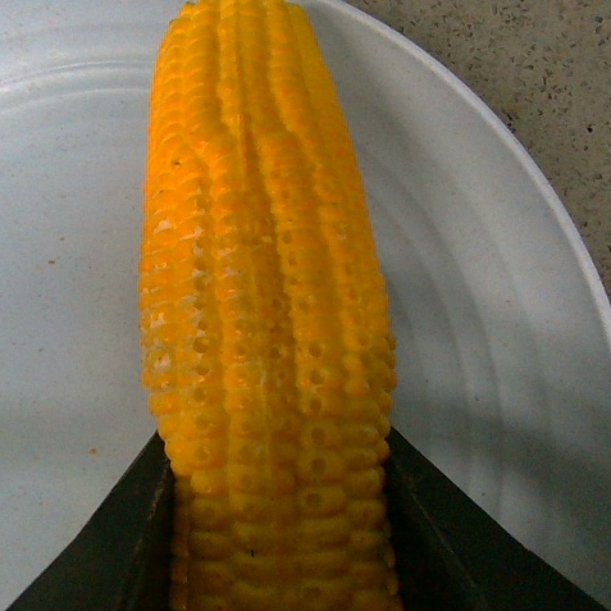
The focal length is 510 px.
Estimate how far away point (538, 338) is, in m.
0.109
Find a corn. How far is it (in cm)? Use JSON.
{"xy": [269, 377], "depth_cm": 7.6}
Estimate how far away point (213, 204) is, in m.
0.083
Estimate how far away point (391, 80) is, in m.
0.117
